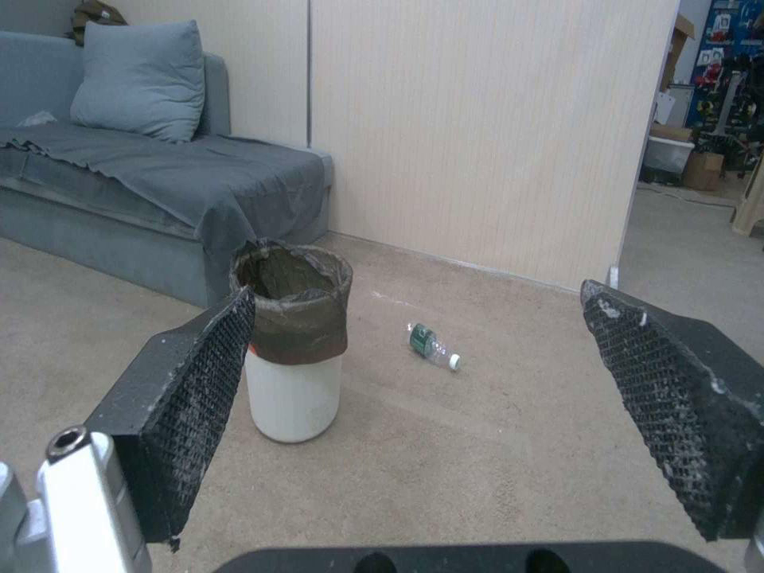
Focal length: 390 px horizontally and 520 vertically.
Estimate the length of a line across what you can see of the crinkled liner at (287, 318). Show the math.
Real size ≈ 24.7 cm
Edges: (284, 364), (293, 245)
Size in the image = √((293 - 284)² + (364 - 245)²) = 119 px
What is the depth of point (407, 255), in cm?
169.7
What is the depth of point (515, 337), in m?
1.249
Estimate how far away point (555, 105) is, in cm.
140.6
